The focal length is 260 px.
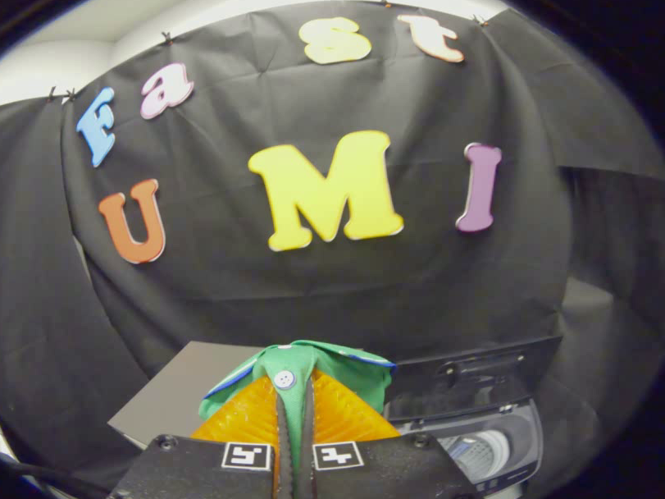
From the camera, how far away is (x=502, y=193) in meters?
0.666

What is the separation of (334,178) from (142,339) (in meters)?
1.059

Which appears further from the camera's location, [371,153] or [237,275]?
[237,275]

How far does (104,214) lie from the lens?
701mm

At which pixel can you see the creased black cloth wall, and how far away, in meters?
(258, 297), 0.788 meters

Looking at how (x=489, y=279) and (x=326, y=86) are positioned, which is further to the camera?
(x=489, y=279)

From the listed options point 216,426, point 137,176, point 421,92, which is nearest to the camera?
point 216,426

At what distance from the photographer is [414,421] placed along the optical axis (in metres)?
0.429

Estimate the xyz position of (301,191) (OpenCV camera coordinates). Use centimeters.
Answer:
(-7.7, -17.1, 66.3)

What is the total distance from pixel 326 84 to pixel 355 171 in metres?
0.297

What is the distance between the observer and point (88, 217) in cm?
69.7

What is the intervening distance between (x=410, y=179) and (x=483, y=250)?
349mm

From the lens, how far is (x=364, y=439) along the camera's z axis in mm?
71

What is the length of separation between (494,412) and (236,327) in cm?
83.9

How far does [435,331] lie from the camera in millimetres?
830

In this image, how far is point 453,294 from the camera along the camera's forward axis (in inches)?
30.86

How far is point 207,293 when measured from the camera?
78.9 centimetres

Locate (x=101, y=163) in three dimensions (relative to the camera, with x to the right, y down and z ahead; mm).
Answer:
(-834, -397, 640)
